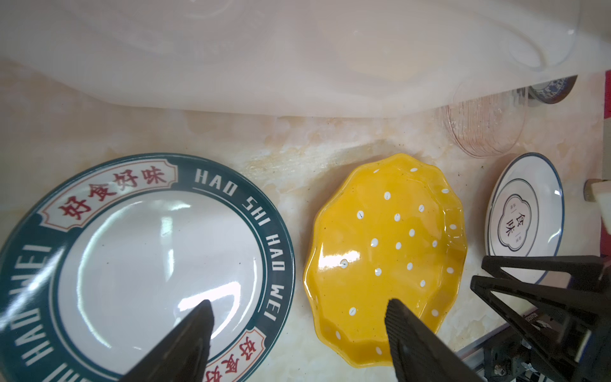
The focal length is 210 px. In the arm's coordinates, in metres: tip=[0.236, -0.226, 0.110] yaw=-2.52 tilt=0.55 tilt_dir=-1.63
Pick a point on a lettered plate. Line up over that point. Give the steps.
Lettered plate: pixel (158, 234)
Going straight down, the gripper lands at: (262, 245)
Offset right in the image ≈ -0.076 m
Offset up in the image ≈ 0.015 m
Image right, in the arm's axes = (cos(yaw), sin(yaw)) = (cos(-2.52), sin(-2.52)) = (-0.813, -0.582)
Image up, in the arm's axes = (-sin(yaw), cos(yaw)) = (0.582, -0.813)
Move = offset right × image right + offset up × image up = -0.076 × (-0.813, -0.582) + 0.015 × (0.582, -0.813) = (0.071, 0.032) m
New position = tip + move = (0.236, -0.226) + (0.071, 0.032) = (0.307, -0.194) m
Distance to move = √(0.071² + 0.032²) = 0.078 m
Lined up before moving (within 0.02 m)? 0.078 ≥ 0.02, so no
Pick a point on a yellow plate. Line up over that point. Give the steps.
Yellow plate: pixel (389, 240)
Going straight down, the gripper lands at: (262, 245)
Offset right in the image ≈ 0.135 m
Offset up in the image ≈ -0.009 m (measured in the arm's xy plane; from this camera angle, the point appears above the landing spot)
Image right, in the arm's axes = (cos(yaw), sin(yaw)) = (cos(-2.52), sin(-2.52)) = (-0.813, -0.582)
Image up, in the arm's axes = (-sin(yaw), cos(yaw)) = (0.582, -0.813)
Move = offset right × image right + offset up × image up = 0.135 × (-0.813, -0.582) + (-0.009) × (0.582, -0.813) = (-0.115, -0.071) m
New position = tip + move = (0.236, -0.226) + (-0.115, -0.071) = (0.121, -0.297) m
Distance to move = √((-0.115)² + (-0.071)²) = 0.135 m
Lined up before moving (within 0.02 m)? 0.135 ≥ 0.02, so no
